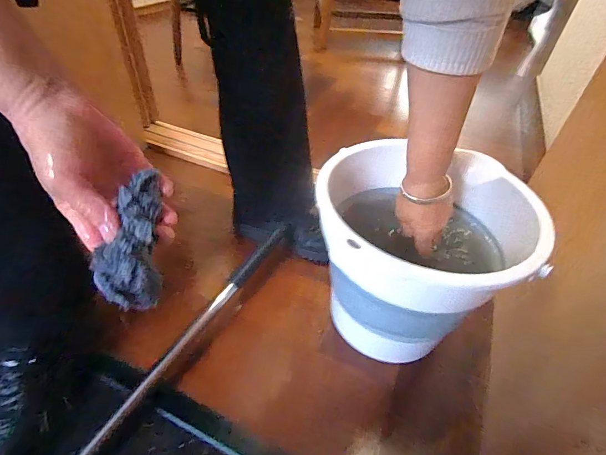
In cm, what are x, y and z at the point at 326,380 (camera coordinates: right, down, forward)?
(3.5, 22.2, 50.0)

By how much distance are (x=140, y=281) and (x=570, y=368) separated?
0.382m

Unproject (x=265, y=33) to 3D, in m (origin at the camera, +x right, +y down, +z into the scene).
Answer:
(-0.060, -0.308, 0.547)

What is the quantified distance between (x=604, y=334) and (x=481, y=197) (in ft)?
0.780

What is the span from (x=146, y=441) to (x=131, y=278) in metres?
0.300

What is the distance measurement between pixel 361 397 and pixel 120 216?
406 millimetres

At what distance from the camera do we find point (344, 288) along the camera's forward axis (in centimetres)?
48.4

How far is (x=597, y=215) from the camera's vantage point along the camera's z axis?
0.364m

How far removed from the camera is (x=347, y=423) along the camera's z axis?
463 millimetres

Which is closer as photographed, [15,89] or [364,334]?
[15,89]

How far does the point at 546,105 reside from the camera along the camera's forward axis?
40.40 inches

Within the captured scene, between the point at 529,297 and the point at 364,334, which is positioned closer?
the point at 529,297

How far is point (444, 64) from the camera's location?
29.7 cm

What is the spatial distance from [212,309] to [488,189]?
1.409 ft

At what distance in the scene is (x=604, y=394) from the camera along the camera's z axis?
0.269m

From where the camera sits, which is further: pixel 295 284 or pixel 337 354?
pixel 295 284

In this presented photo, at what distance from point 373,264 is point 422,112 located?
0.165 meters

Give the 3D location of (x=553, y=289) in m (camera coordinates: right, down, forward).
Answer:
(0.287, 0.072, 0.393)

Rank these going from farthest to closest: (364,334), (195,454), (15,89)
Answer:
1. (364,334)
2. (195,454)
3. (15,89)

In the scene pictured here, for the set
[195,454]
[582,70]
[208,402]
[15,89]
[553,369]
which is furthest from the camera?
[582,70]

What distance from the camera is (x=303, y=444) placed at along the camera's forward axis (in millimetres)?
436

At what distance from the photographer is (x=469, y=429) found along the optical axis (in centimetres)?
45.7

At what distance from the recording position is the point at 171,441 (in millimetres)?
423
